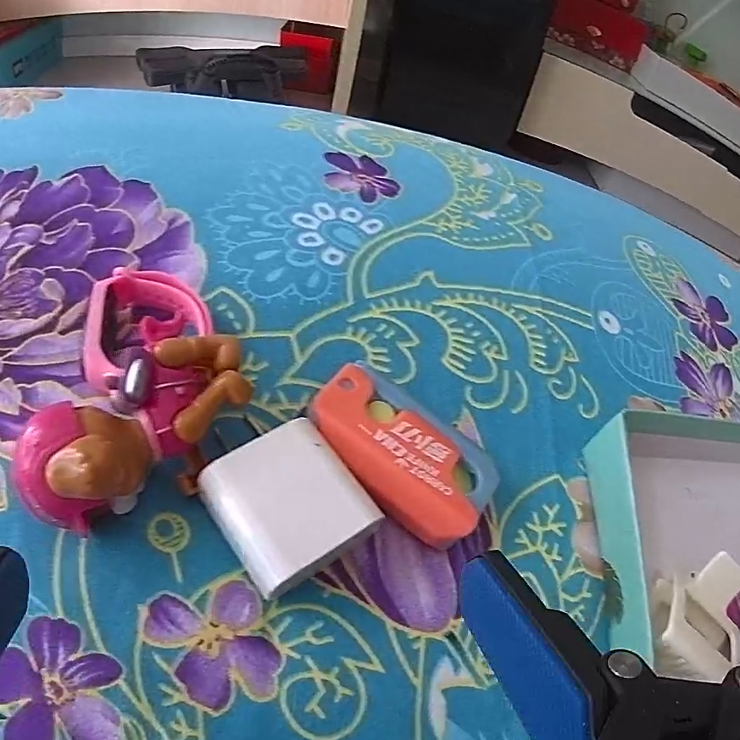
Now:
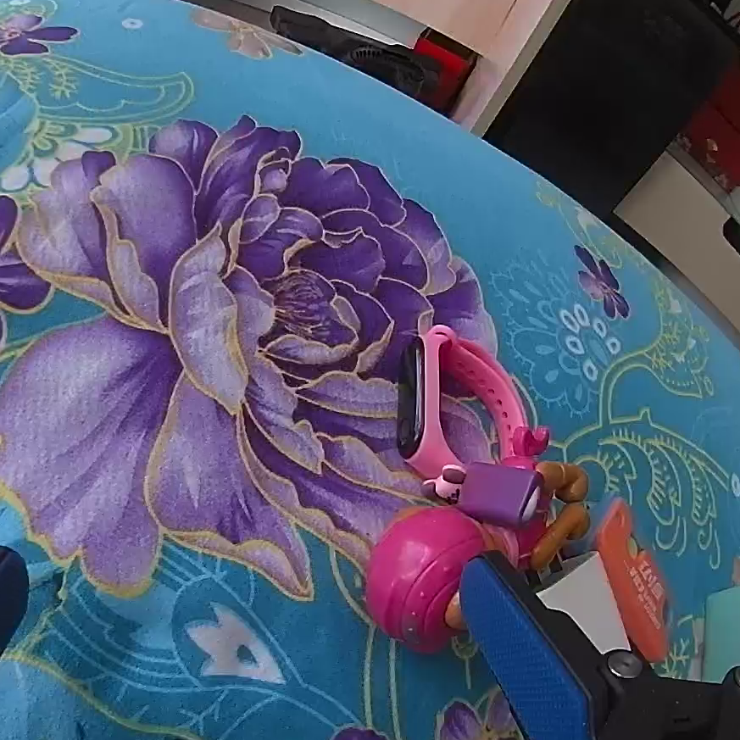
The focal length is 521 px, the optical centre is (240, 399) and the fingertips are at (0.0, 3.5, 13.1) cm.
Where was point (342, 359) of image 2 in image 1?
[44, 325]
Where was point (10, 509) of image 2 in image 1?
out of view
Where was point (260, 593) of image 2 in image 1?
out of view
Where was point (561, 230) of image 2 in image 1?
[308, 146]
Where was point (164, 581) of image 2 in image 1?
out of view
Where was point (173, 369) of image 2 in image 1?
out of view
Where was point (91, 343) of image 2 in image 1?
out of view
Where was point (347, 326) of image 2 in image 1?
[53, 299]
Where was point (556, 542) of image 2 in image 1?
[205, 415]
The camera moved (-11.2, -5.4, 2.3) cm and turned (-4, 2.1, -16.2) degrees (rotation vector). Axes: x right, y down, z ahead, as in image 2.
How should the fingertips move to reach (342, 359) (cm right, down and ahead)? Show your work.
Same point in image 1: (44, 325)
Lens distortion: small
Corrected for the turn = (44, 325) rotated by (4, -2.1, 16.2) degrees = (53, 230)
Disparity in x = 53 - 342 = -289 px
Pixels from centre = 53 - 240 = -187 px
Depth = (focal length × move right - pixels from centre × move ahead) / disparity = (521 × (-11.2) - (-187) × 2.3) / (-289) = (-5835.2 - (-430.1)) / (-289) = -5405.1 / (-289) = 18.7 cm
Right of the camera = (x - centre x) × depth / focal length = (342 - 240) × 18.7 / 521 = 3.7 cm
Down from the camera = (y - centre y) × depth / focal length = (359 - 399) × 18.7 / 521 = -1.4 cm
Offset = (right, down, depth) - fingertips = (3.7, -1.4, 18.7) - (0.0, 3.5, 13.1) = (3.7, -4.9, 5.6) cm
Would closing now pinch that exact spot? no
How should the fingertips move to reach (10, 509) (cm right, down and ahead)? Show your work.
Same point in image 1: out of view, so can't triangulate
Depth ≈ 13.0 cm
Right of the camera ≈ -6.3 cm
Down from the camera ≈ 3.0 cm
Offset = (right, down, depth) - fingertips = (-6.3, 3.0, 13.0) - (0.0, 3.5, 13.1) = (-6.3, -0.5, -0.1) cm
Would closing now pinch that exact spot? no
